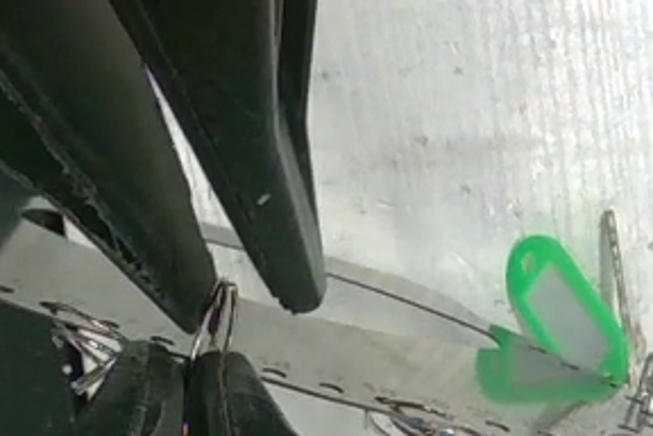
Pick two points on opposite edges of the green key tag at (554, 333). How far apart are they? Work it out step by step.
Actual size ≈ 4.5 cm
Edges: (554, 239), (554, 403)
Size in pixels = 403 - 239 = 164 px
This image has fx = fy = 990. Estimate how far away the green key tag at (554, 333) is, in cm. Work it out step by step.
Distance = focal length * actual size / size in pixels = 990 * 4.5 / 164 = 27.2 cm
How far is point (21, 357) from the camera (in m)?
0.30
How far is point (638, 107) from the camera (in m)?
0.26
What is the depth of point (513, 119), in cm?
26.7
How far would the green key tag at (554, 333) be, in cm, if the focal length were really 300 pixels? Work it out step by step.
Distance = focal length * actual size / size in pixels = 300 * 4.5 / 164 = 8.2 cm
